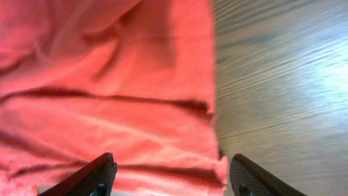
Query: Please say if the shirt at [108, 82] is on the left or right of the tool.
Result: left
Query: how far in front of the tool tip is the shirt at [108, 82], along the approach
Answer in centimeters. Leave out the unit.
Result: 10.0
